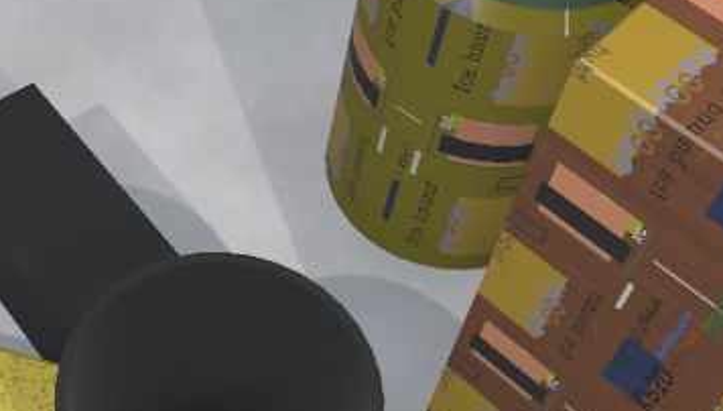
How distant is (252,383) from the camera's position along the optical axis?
38.2 cm

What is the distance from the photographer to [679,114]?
0.228 meters

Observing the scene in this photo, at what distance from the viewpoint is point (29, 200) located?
38.8cm

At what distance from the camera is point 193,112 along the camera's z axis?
0.478 meters

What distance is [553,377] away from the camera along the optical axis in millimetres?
300

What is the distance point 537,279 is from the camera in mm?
282

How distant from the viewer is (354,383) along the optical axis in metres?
0.332

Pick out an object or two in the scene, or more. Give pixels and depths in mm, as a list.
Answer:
- jar [484, 13]: 347 mm
- block [37, 214]: 385 mm

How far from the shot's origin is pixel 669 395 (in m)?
0.275
